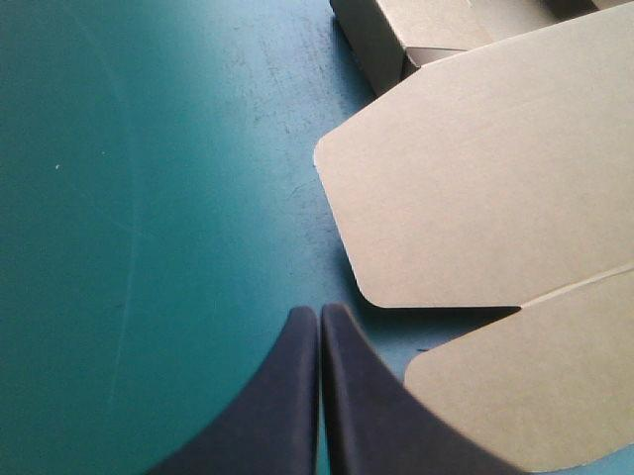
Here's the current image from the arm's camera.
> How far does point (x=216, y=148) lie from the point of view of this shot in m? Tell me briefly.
Around 0.460 m.
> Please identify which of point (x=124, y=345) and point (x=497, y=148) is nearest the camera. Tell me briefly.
Going with point (x=497, y=148).
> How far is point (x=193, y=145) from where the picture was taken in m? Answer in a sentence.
Point (x=193, y=145) sits about 0.464 m away.
